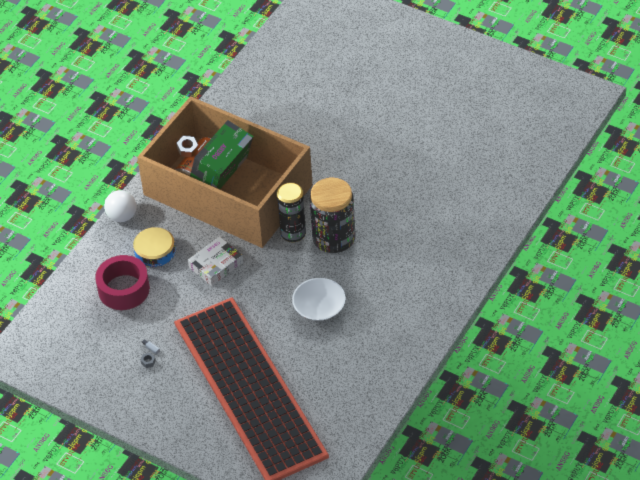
est. distance the jar at [332, 215] to the ball at [120, 206] ... 0.46 metres.
camera-to-box at [215, 261] distance ... 4.13 metres.
measured depth of the can at [154, 247] ... 4.15 metres.
the jar at [332, 215] camera depth ... 4.06 metres.
more remote of point [454, 20] and the ball at [120, 206] ... Point [454, 20].
